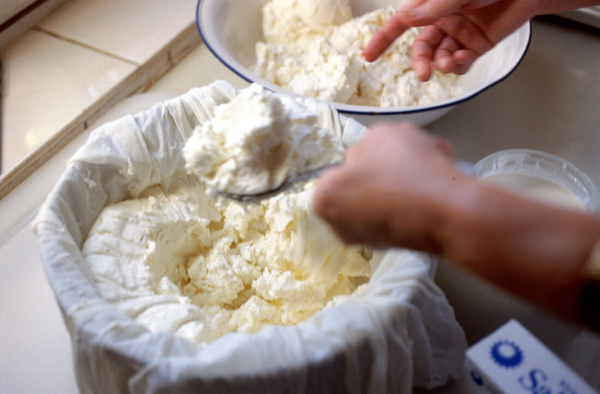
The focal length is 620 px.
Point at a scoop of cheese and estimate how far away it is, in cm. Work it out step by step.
Location: (258, 143)
Edges: (183, 154), (331, 132)
Size in pixels = √((331 − 183)² + (154 − 132)²) = 150 px
Real size ≈ 9.7 cm
Distance = focal length × real size / size in pixels = 620 × 9.7 / 150 = 40.1 cm
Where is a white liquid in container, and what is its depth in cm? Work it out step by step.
Location: (537, 189)
Edges: (485, 177), (582, 202)
Size in pixels = √((582 − 485)² + (202 − 177)²) = 100 px
Real size ≈ 8.6 cm
Distance = focal length × real size / size in pixels = 620 × 8.6 / 100 = 53.3 cm
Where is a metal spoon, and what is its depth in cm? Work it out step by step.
Location: (277, 190)
Edges: (216, 195), (340, 163)
Size in pixels = √((340 − 216)² + (195 − 163)²) = 128 px
Real size ≈ 8.1 cm
Distance = focal length × real size / size in pixels = 620 × 8.1 / 128 = 39.2 cm
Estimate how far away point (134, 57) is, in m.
0.667
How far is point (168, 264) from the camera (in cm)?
47.4
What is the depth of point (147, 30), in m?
0.705
